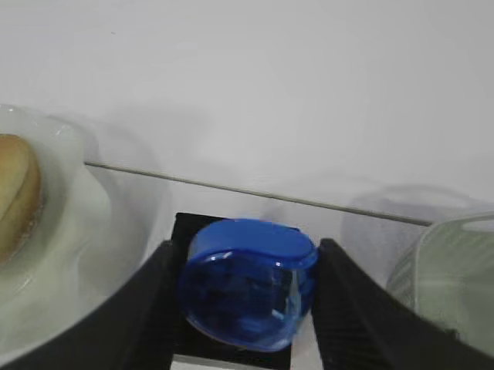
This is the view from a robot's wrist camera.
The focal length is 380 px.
* **the pen holder located at 183,227 distance from lens:** 9 inches
* **distant one of the blue pencil sharpener located at 248,281, the plate located at 77,232:** The plate
